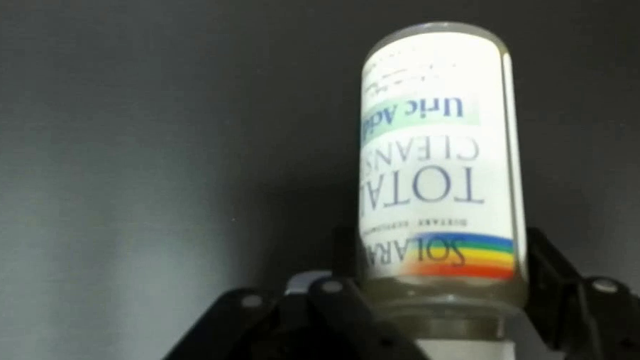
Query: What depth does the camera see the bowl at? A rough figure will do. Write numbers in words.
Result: not in this picture
Query: Quick one: depth of point (336, 62)? A rough figure will do. Write numbers in words.
Result: twenty-one centimetres
Query: Where in the image can you see a pale cap?
Result: (466, 356)
